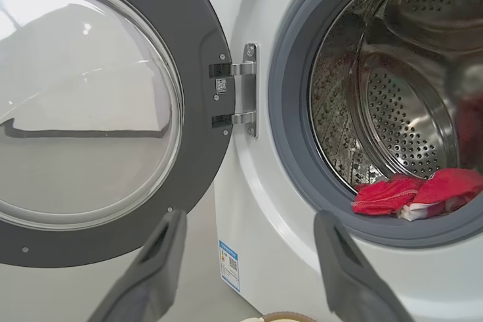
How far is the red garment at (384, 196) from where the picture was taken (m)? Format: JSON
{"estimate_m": 0.444}
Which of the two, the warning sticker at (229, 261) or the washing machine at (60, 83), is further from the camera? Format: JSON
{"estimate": "warning sticker"}
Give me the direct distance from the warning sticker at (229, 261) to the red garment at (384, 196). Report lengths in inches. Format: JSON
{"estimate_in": 15.0}
